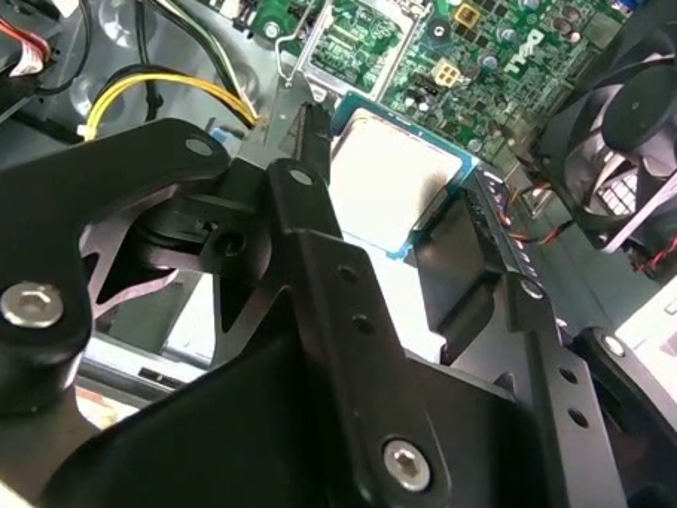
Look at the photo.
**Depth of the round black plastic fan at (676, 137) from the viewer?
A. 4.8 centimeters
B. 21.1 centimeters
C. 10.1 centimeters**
B

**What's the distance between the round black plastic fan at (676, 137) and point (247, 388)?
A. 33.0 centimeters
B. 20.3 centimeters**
B

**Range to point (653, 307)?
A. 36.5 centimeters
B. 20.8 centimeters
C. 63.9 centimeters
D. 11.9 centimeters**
B

